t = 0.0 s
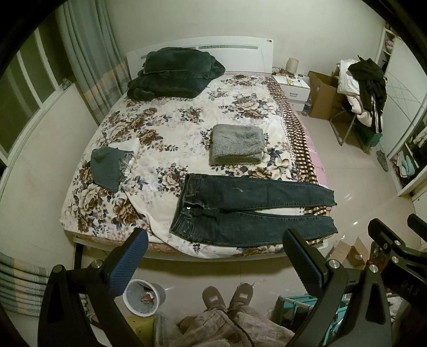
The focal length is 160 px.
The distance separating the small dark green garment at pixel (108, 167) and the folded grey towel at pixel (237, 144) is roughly 0.796 m.
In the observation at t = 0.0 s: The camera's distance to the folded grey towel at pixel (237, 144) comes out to 0.920 m.
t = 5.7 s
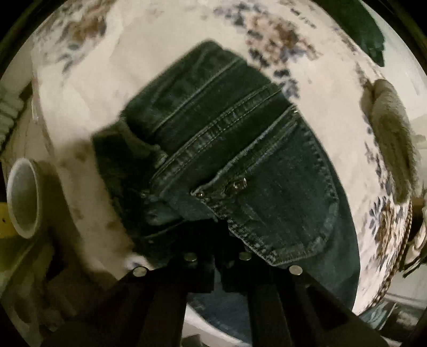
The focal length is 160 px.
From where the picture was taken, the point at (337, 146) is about 0.243 m away.
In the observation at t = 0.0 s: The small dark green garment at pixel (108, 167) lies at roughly 0.833 m from the camera.
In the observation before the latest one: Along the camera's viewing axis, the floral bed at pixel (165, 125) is 1.137 m out.
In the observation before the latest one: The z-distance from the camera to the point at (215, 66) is 1.578 m.
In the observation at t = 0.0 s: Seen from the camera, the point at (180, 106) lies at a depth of 1.276 m.
